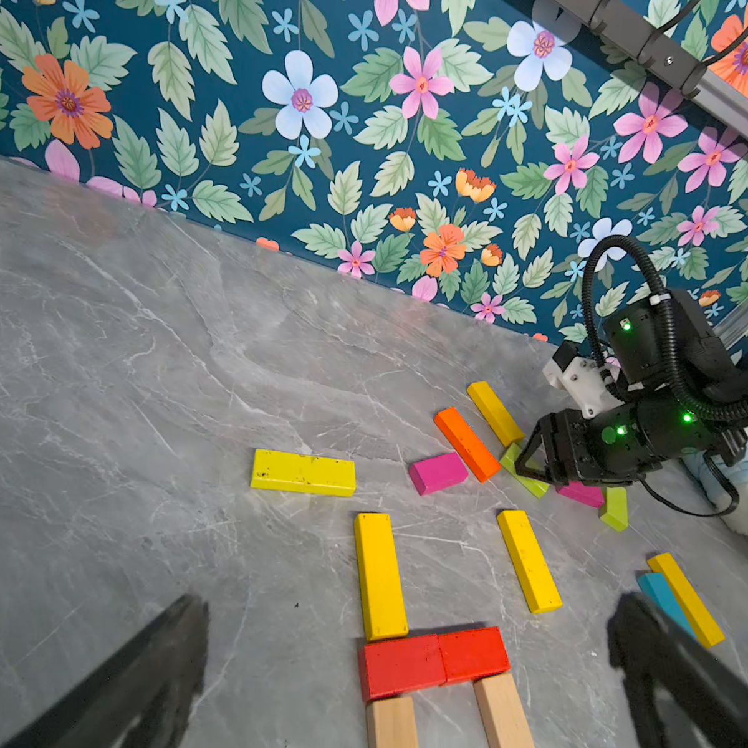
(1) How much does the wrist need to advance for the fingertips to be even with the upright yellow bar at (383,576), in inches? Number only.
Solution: 6.6
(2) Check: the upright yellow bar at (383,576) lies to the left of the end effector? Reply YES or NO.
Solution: YES.
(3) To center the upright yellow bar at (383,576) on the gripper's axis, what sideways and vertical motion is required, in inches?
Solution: 1.2 left; 7.7 down
